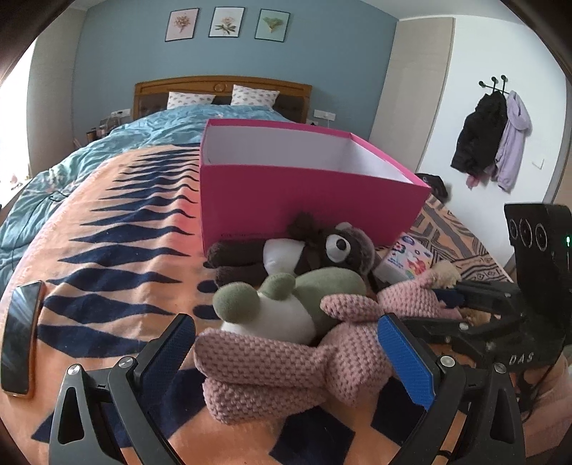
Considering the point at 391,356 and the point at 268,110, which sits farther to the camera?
the point at 268,110

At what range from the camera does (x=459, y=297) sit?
15.4 cm

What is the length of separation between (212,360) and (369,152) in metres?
0.416

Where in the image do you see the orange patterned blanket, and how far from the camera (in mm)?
(118,233), 219 mm

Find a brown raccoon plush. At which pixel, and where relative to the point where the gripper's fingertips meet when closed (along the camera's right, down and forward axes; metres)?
(322,250), offset (0.033, -0.036, 0.074)

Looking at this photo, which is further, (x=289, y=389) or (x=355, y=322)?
(x=355, y=322)

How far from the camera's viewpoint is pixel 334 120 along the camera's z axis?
2018 mm

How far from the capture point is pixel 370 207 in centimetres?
23.6

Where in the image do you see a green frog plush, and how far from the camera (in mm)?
(307, 290), 155 mm

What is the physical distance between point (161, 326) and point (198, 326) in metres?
0.033

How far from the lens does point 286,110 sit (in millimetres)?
1794

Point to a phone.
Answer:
(20, 336)

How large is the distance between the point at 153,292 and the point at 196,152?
41.2 cm

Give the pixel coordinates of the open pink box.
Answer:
[304, 200]

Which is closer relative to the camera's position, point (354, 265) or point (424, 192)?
point (354, 265)

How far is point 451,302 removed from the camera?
0.509 ft

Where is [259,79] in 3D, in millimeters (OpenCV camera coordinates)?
(-266, -1602, 1575)

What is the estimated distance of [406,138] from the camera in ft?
5.479

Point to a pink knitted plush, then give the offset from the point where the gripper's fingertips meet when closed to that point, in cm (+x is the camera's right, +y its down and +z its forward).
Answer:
(293,361), offset (0.3, 2.2, -2.6)

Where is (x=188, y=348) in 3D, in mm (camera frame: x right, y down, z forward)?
(-49, 47, 93)

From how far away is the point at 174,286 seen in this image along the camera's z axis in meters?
0.185

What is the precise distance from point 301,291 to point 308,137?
33.9 cm

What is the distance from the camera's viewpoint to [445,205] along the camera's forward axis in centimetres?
139.5
